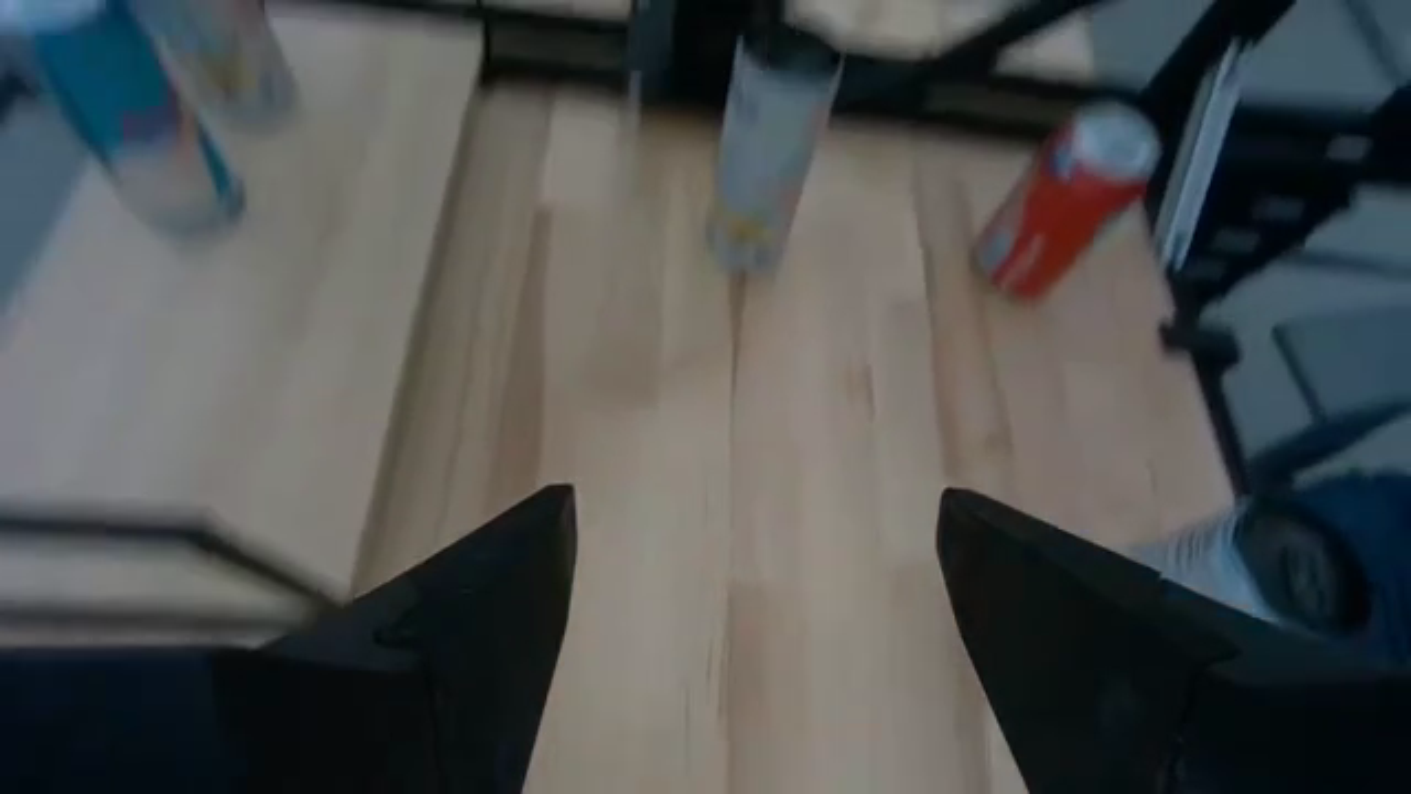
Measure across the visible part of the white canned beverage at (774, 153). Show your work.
Actual span ≈ 5.1 cm
Endpoints: (722, 145), (809, 159)
Span in pixels = √((809 - 722)² + (159 - 145)²) = 88 px
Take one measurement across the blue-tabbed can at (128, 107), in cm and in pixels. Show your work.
Actual span ≈ 4.8 cm
Endpoints: (84, 140), (168, 79)
Span in pixels = √((168 - 84)² + (140 - 79)²) = 104 px
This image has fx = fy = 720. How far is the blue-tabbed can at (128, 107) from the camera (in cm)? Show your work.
Depth = focal length · actual span / span in pixels = 720 · 4.8 / 104 = 33.2 cm
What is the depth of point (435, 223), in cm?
42.5
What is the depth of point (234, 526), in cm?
32.9
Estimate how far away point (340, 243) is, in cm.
40.9
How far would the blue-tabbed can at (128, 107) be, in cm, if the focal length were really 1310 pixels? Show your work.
Depth = focal length · actual span / span in pixels = 1310 · 4.8 / 104 = 60.5 cm
